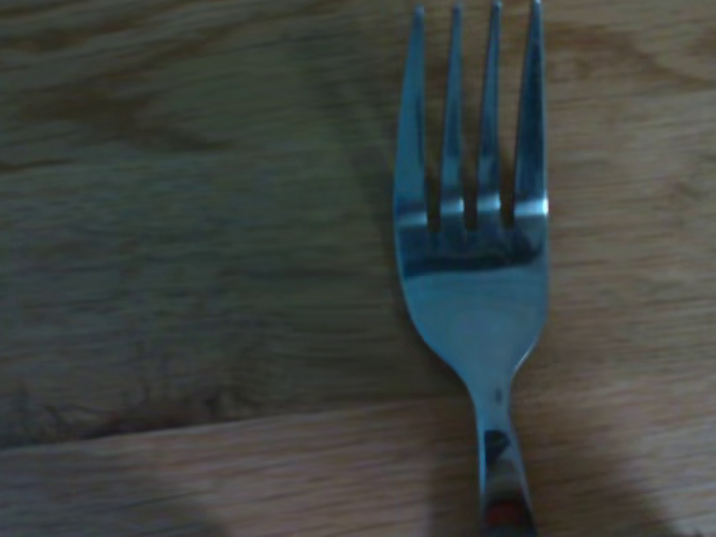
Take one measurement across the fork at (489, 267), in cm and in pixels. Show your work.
True size ~ 2.6 cm
Edges: (398, 267), (548, 267)
Size in the image = 548 - 398 = 150 px
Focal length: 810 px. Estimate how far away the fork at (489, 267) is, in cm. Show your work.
Depth = focal length * true size / size in the image = 810 * 2.6 / 150 = 14.0 cm
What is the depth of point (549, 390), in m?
0.148
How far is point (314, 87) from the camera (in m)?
0.155
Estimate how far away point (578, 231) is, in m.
0.152
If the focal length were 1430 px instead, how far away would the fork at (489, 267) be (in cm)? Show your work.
Depth = focal length * true size / size in the image = 1430 * 2.6 / 150 = 24.8 cm
